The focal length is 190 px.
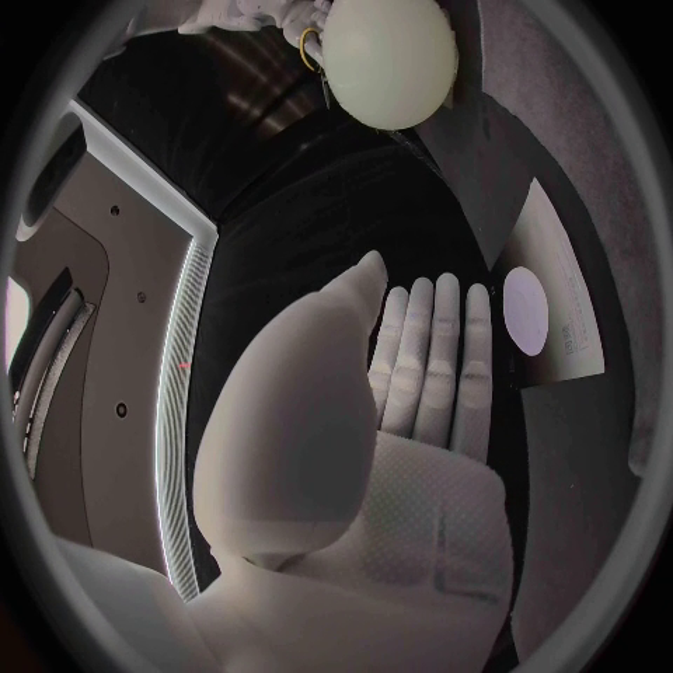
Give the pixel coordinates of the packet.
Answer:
(554,300)

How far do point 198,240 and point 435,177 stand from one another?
5.319 ft

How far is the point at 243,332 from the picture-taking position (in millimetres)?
894

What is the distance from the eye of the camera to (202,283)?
122.2 cm

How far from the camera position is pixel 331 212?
823 millimetres

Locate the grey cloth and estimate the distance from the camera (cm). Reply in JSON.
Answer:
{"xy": [483, 156], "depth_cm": 15.5}

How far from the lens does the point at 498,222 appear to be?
171 mm

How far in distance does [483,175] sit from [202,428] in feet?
4.361

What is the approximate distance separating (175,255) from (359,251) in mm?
1315

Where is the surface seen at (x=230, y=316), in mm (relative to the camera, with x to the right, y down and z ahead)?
(-610, -87, 981)

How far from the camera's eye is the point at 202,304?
1178 millimetres

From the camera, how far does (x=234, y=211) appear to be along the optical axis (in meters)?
1.296

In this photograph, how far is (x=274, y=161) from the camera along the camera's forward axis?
1090mm

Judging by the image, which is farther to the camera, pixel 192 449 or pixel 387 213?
pixel 192 449

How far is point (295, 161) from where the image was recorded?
1.099 m

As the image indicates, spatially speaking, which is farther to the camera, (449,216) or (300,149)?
(300,149)

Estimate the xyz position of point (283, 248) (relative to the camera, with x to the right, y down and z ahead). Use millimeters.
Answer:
(-275, -352, 909)

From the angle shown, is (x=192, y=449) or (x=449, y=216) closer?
(x=449, y=216)

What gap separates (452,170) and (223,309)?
1193 millimetres

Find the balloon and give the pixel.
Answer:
(391, 58)
